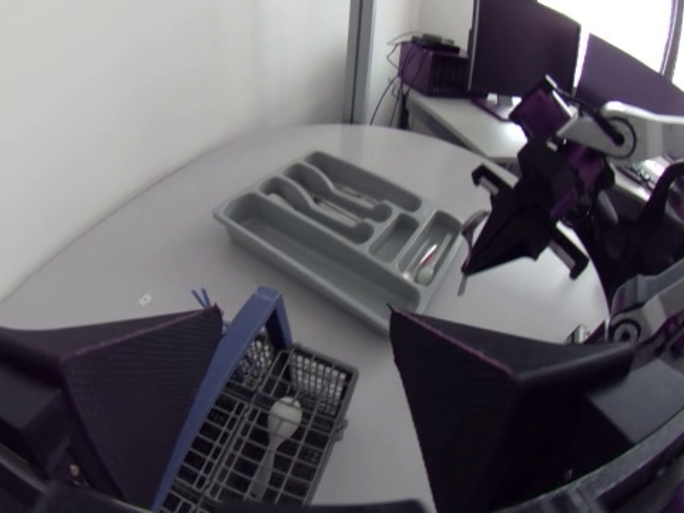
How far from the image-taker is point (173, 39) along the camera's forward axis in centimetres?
51.0

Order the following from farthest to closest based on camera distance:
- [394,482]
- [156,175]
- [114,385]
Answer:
1. [156,175]
2. [394,482]
3. [114,385]

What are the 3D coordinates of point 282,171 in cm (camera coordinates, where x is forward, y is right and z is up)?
(59.4, -11.2, 16.1)

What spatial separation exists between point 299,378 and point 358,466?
0.14 meters

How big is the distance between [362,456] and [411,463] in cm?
5.7

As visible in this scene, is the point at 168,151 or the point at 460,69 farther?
the point at 460,69

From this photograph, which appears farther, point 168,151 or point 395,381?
point 168,151

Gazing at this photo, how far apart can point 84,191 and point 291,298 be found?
19.08 inches

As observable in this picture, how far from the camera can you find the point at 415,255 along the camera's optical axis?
53.5cm

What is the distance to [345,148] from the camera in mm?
804

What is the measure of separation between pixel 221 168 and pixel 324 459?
66.6 centimetres

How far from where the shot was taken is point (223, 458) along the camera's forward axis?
0.20 metres

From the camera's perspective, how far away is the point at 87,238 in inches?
19.87

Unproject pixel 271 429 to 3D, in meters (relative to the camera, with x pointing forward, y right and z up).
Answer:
(0.226, -0.053, -0.138)

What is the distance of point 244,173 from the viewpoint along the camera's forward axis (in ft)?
2.27

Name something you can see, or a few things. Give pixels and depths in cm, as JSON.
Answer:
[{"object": "pale spoon", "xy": [282, 419], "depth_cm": 23.0}, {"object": "blue handle", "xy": [221, 368], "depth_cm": 16.0}]

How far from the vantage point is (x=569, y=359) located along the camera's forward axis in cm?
4.3

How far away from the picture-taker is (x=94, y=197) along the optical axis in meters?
0.52
